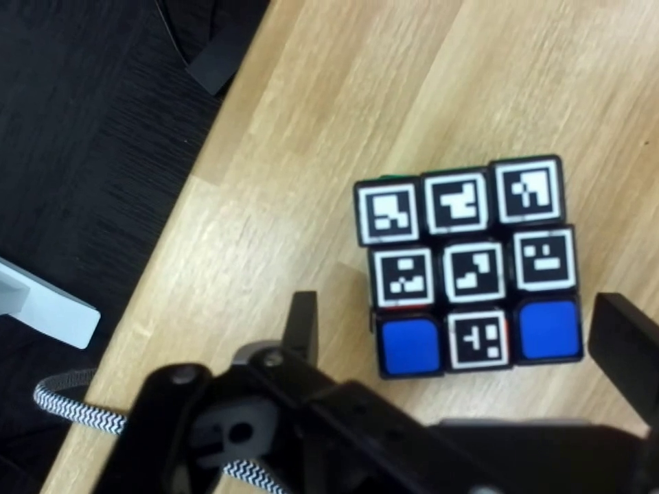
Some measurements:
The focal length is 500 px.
From the camera, how far is the patterned puzzle cube at (x=473, y=269) (inches)? Roughly is fine. 5 inches.
From the camera, how far is point (x=303, y=366) (inches)? Roughly is fine. 4 inches.
From the camera, how far is point (x=58, y=191) (inches)? Roughly is fine. 40 inches.
From the camera, how far is point (x=187, y=420) (inches)? Roughly is fine. 4 inches.
From the camera, how far is point (x=551, y=464) (inches)? Roughly is fine. 3 inches.
From the camera, how far is point (x=40, y=261) (inches)? Roughly is fine. 40 inches.
